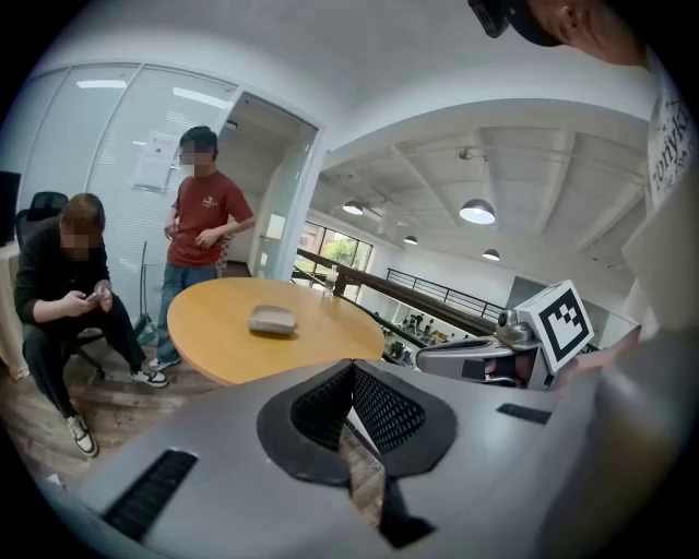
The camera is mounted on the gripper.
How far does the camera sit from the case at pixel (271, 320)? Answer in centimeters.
51.9 cm

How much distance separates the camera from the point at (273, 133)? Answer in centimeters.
263.4 cm

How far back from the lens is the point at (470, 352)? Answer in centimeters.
13.7 cm

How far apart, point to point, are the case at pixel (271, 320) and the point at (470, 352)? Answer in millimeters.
550 mm

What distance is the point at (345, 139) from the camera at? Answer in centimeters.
132.7 cm

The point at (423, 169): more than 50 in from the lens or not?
Yes

